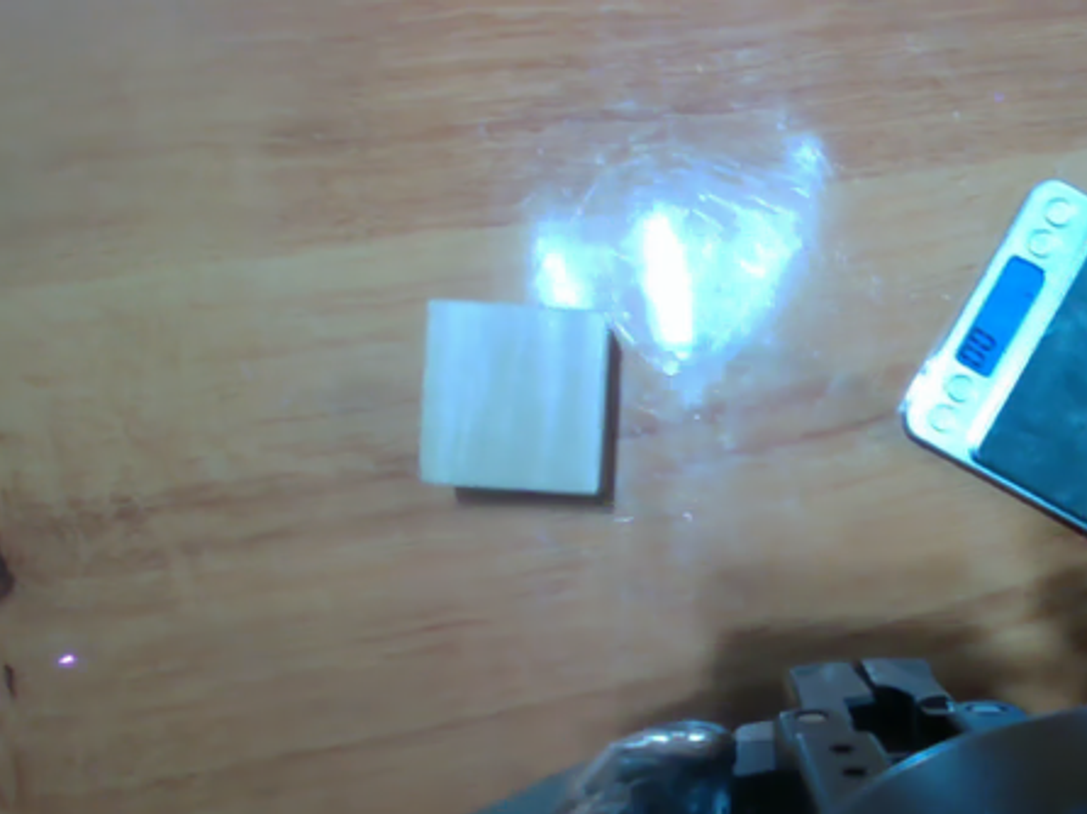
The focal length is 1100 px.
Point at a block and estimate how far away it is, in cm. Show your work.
Pixel: (515, 393)
Edge pixels: (510, 492), (522, 304)
Span in the image = sqrt((522 - 510)**2 + (492 - 304)**2) = 188 px
Physical span ~ 6.1 cm
Depth = focal length * physical span / span in the image = 1100 * 6.1 / 188 = 35.7 cm
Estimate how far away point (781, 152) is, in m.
0.414
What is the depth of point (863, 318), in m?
0.414
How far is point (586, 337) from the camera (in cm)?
36.1
